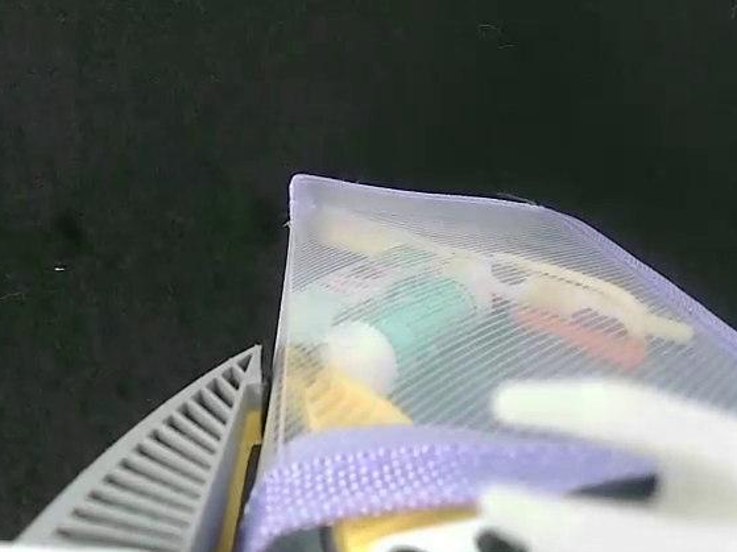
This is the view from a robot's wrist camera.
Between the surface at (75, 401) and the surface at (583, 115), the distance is 29.8 cm.
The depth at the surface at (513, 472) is 9.8 cm.
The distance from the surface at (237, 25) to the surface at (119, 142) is 8.8 cm.
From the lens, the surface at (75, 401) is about 28.1 cm away.
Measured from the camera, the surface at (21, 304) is 28.6 cm away.
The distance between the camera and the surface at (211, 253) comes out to 29.3 cm.
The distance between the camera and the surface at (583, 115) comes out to 32.7 cm.
